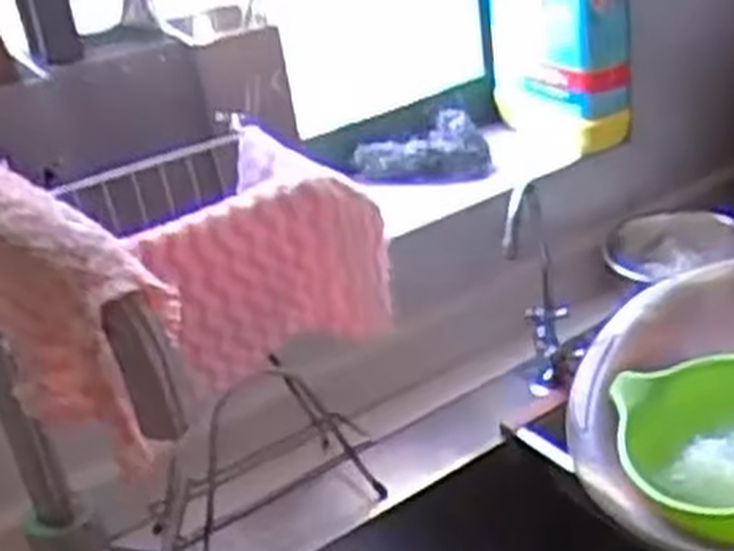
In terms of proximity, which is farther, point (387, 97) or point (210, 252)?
point (387, 97)

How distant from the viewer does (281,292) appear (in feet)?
2.329

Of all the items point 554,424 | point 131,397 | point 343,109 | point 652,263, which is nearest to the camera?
point 131,397

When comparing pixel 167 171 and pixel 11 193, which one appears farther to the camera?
pixel 167 171

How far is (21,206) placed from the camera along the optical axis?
54.0 cm

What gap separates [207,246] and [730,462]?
0.425m

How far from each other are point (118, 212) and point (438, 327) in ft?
1.092

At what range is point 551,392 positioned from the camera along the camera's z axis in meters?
0.952

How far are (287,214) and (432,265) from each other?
14.54 inches

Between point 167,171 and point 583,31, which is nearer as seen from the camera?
point 167,171

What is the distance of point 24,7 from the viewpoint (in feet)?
2.760

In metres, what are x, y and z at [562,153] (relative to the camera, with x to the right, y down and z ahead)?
(0.191, -0.119, 1.110)

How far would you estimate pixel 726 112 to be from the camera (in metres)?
1.180

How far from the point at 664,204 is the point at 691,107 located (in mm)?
107

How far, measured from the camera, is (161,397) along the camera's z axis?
519 millimetres

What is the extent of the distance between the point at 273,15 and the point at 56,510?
60.8 centimetres

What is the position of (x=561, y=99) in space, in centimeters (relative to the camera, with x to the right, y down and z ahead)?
(18.0, -16.3, 106.1)

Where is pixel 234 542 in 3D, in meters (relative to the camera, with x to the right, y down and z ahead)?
(-0.096, 0.197, 0.854)

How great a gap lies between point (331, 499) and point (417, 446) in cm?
11.3

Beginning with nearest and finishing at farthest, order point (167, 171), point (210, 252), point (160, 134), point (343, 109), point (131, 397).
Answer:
point (131, 397) < point (210, 252) < point (167, 171) < point (160, 134) < point (343, 109)

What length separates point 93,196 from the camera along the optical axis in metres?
0.761

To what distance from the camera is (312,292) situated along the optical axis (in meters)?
0.719

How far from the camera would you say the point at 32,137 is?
2.737 ft
